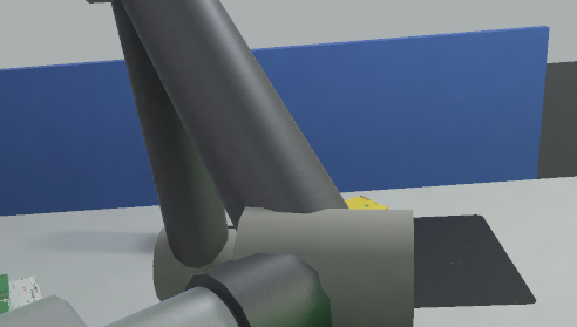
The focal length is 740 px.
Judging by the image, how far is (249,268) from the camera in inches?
13.62

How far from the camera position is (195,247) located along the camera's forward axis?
0.702m

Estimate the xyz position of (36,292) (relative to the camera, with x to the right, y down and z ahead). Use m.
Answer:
(-0.377, 0.194, 1.076)

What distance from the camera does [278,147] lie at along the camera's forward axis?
40.7 centimetres

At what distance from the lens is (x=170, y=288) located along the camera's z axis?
72.8 cm

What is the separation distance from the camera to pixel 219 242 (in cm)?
71.3

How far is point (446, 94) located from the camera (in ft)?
5.245

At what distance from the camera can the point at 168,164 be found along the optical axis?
0.645 m

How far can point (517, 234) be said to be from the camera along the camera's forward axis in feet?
3.993

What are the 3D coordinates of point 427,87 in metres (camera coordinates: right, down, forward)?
(0.288, -0.159, 1.590)

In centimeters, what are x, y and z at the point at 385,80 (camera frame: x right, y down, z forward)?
(20.0, -17.3, 157.7)

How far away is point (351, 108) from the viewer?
159.3 cm
